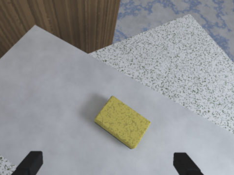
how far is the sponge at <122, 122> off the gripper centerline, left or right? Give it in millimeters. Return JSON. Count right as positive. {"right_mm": 27}
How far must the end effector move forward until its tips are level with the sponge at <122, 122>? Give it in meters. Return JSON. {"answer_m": 0.175}
